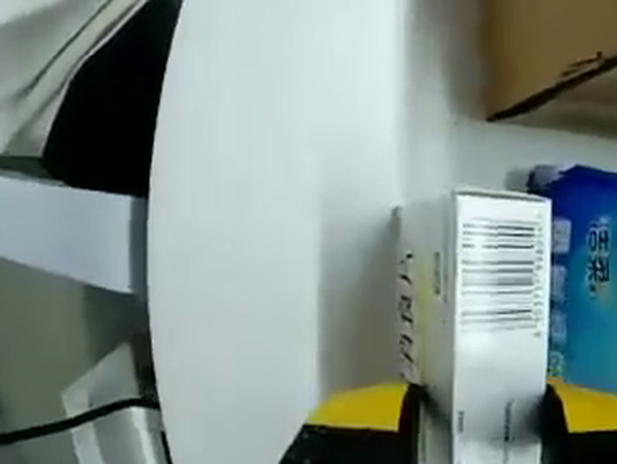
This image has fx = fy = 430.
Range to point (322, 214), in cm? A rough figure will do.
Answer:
15 centimetres.
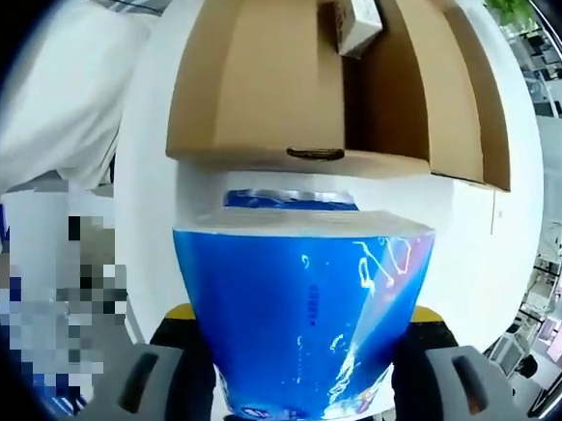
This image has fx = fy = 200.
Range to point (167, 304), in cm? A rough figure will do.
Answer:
19 centimetres.
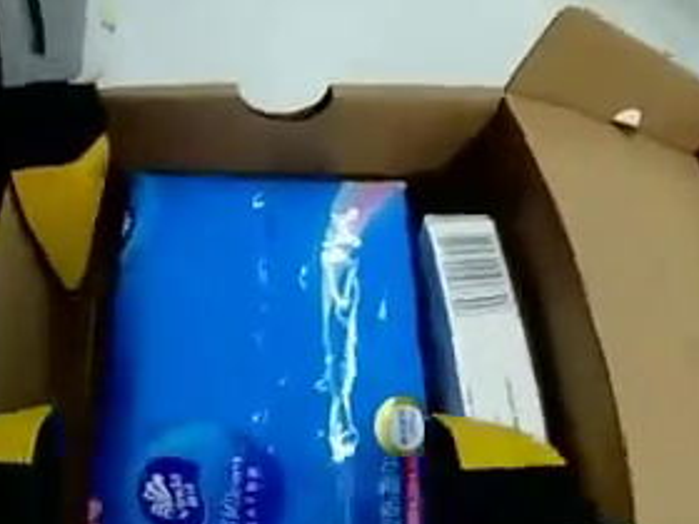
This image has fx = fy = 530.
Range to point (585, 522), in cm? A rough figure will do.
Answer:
8 centimetres.
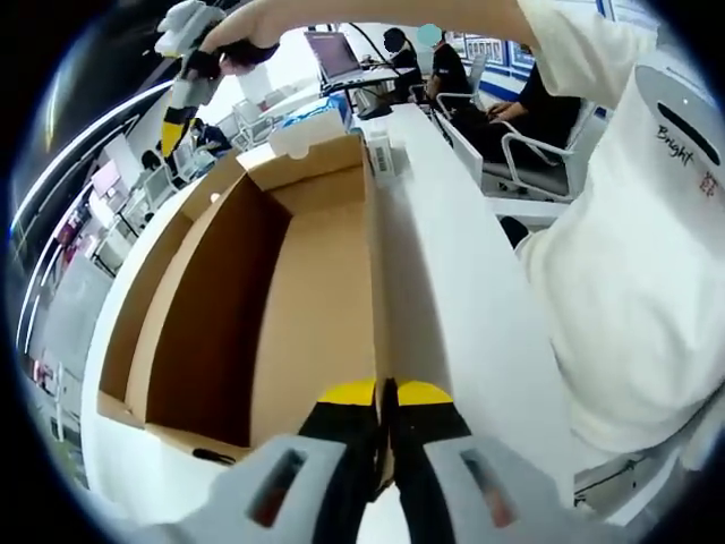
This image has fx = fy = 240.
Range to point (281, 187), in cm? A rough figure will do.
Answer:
27 centimetres.
